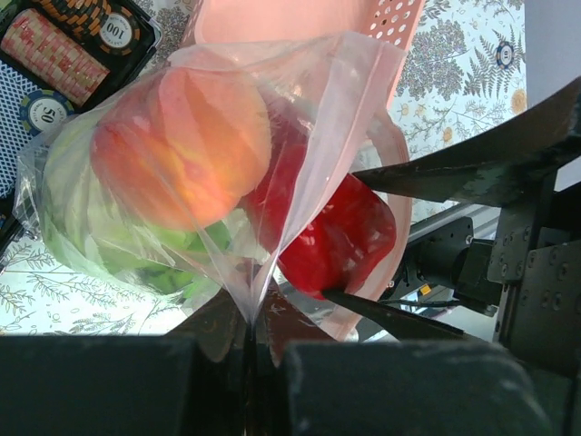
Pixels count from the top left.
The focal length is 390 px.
Determine whether point column 576, row 334 or point column 447, row 94 is closer to the camera. -> point column 576, row 334
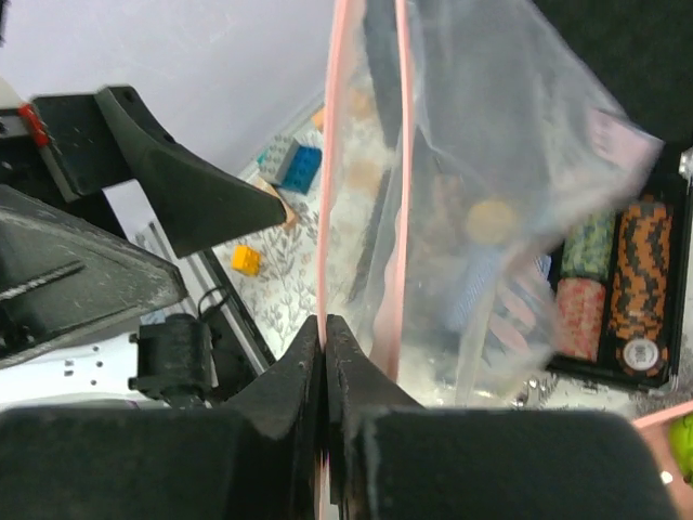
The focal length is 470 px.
Determine whether point column 238, row 131 or point column 43, row 120 is closer to the camera. -> point column 43, row 120
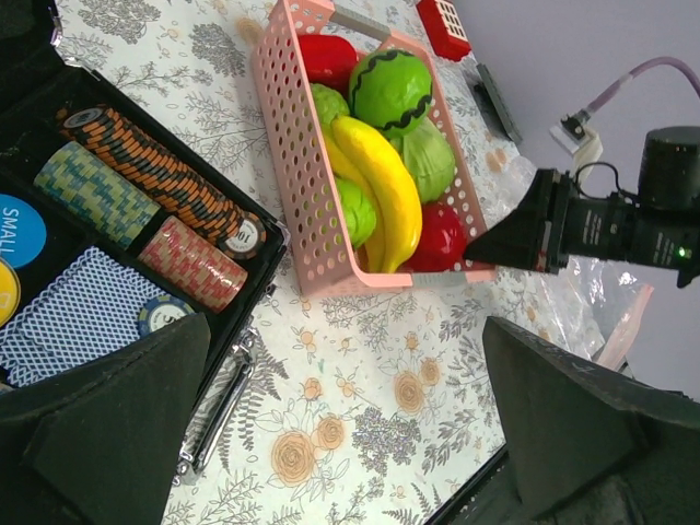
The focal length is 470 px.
Determine whether point column 663, row 218 or point column 172, row 183 is closer to the camera. -> point column 172, row 183
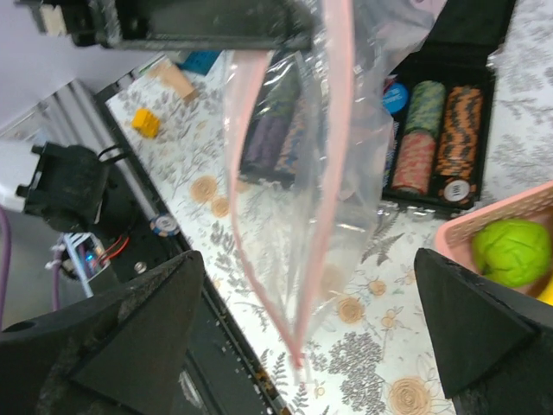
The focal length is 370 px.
Determine whether point column 546, row 384 or point column 97, row 63 is closer to the camera. -> point column 546, row 384
